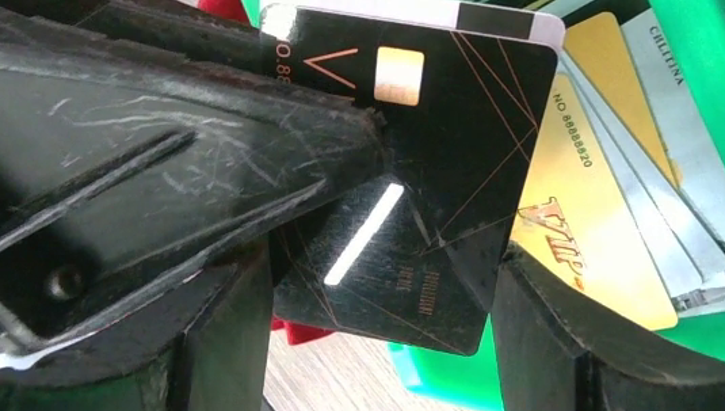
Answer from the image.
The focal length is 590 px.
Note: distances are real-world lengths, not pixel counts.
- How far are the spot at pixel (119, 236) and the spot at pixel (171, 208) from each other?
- 0.6 inches
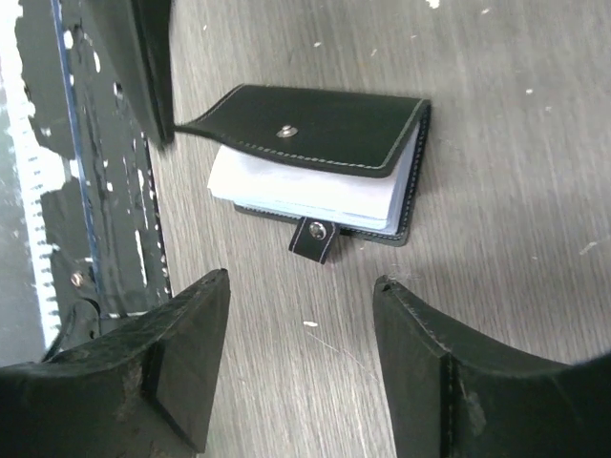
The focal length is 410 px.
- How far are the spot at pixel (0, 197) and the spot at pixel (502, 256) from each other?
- 14.5 inches
